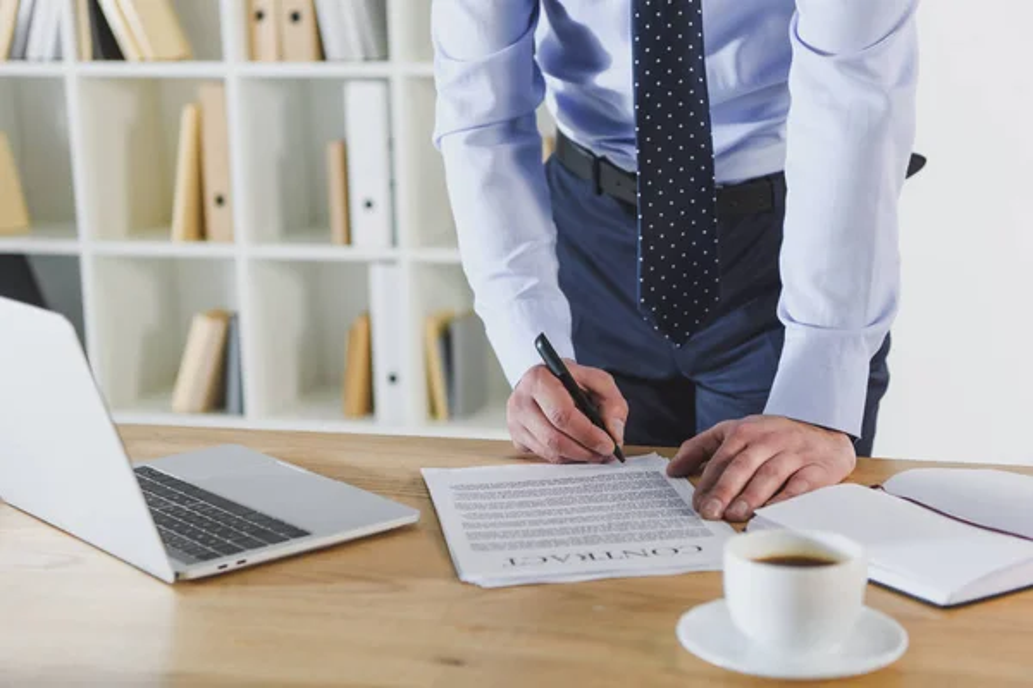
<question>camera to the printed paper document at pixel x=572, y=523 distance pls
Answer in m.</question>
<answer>roughly 1.667 m</answer>
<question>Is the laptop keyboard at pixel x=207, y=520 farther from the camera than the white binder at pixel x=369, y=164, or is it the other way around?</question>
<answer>the white binder</answer>
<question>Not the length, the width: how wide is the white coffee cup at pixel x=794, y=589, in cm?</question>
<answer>roughly 9.2 cm</answer>
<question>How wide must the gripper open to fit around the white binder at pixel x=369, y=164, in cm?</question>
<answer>roughly 6.8 cm</answer>
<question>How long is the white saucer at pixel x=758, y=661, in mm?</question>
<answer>roughly 153 mm</answer>
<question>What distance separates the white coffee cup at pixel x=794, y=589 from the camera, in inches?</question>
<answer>roughly 54.4 in</answer>
